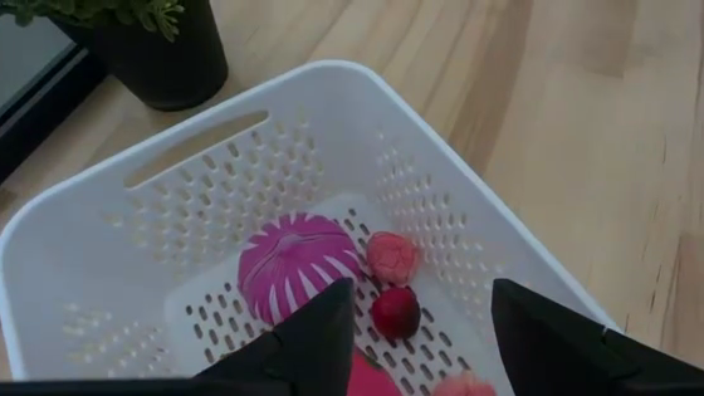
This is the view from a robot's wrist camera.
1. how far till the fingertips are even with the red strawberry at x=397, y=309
About 6.3 cm.
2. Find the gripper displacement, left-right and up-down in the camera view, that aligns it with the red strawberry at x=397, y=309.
Left 0.6 cm / down 4.0 cm.
